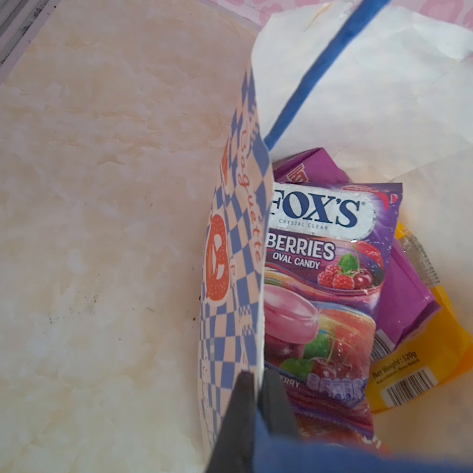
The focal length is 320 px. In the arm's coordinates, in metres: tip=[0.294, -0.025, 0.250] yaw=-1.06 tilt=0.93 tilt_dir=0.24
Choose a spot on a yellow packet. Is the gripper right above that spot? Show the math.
Yellow packet: at (398, 370)
Spot straight below the gripper: (213, 381)
Offset right in the image: about 0.177 m
Offset up in the image: about -0.002 m
Image right, in the arm's axes = (cos(yaw), sin(yaw)) = (cos(-1.06), sin(-1.06)) = (0.489, -0.872)
Image up, in the arm's axes = (-sin(yaw), cos(yaw)) = (0.872, 0.489)
Move = offset right * image right + offset up * image up = 0.177 * (0.489, -0.872) + (-0.002) * (0.872, 0.489) = (0.085, -0.155) m
Goal = tip + move = (0.294, -0.025) + (0.085, -0.155) = (0.379, -0.180) m
Distance to move = sqrt(0.085^2 + (-0.155)^2) = 0.177 m
Lined up (within 0.02 m)? 0.177 >= 0.02, so no
